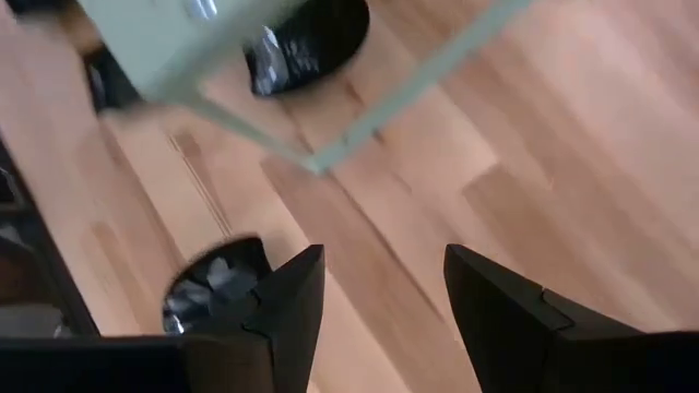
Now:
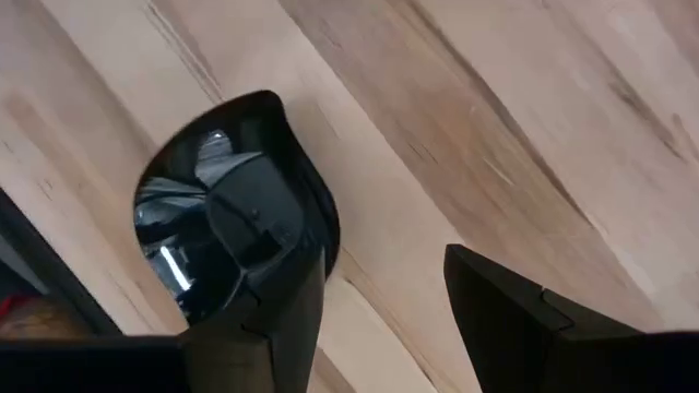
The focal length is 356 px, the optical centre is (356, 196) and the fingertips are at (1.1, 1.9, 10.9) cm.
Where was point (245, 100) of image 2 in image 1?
[241, 242]
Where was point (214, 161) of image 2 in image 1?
[219, 273]
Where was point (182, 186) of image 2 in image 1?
[198, 286]
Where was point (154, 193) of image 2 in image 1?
[180, 292]
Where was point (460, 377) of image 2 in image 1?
out of view
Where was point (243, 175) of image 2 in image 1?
[235, 283]
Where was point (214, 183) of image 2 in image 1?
[217, 287]
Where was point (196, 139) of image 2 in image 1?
[210, 259]
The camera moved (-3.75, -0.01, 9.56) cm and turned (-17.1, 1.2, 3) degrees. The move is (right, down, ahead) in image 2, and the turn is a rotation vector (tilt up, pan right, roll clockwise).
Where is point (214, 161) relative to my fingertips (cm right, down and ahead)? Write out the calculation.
In image 1: (219, 273)
Lens distortion: small, but the parallax is too slight for a reliable depth
Estimated depth ≈ 14.5 cm
Right of the camera = (x − centre x) × depth ÷ focal length = (214 − 356) × 14.5 ÷ 356 = -5.8 cm
Down from the camera = (y − centre y) × depth ÷ focal length = (161 − 196) × 14.5 ÷ 356 = -1.4 cm
Offset = (right, down, depth) − fingertips = (-5.8, -1.4, 14.5) − (1.1, 1.9, 10.9) = (-6.9, -3.3, 3.6) cm
Between the fingers? no
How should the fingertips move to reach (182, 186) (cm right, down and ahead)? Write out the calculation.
In image 1: (198, 286)
Lens distortion: small, but the parallax is too slight for a reliable depth
Estimated depth ≈ 14.9 cm
Right of the camera = (x − centre x) × depth ÷ focal length = (182 − 356) × 14.9 ÷ 356 = -7.3 cm
Down from the camera = (y − centre y) × depth ÷ focal length = (186 − 196) × 14.9 ÷ 356 = -0.4 cm
Offset = (right, down, depth) − fingertips = (-7.3, -0.4, 14.9) − (1.1, 1.9, 10.9) = (-8.4, -2.3, 4.0) cm
Between the fingers? no
